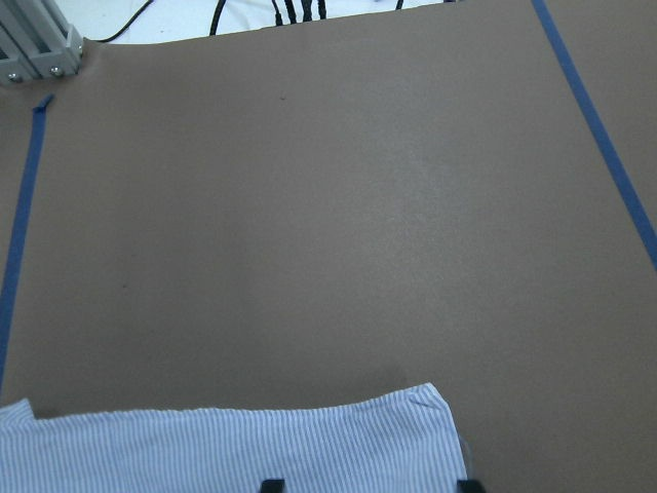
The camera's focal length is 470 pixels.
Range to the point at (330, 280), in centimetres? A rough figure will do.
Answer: I'd estimate 29 centimetres.
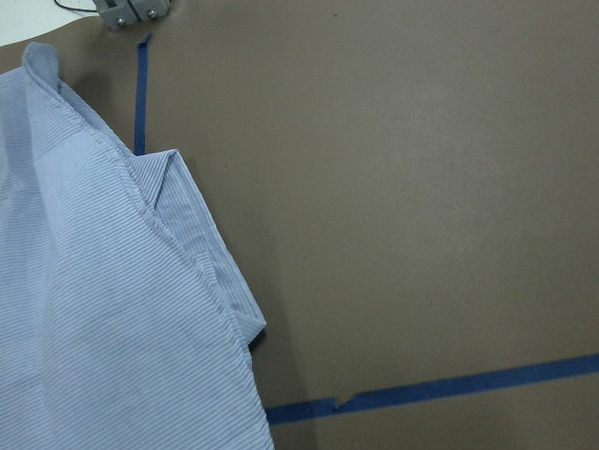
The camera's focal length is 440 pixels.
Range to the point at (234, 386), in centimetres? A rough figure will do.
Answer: I'd estimate 26 centimetres.
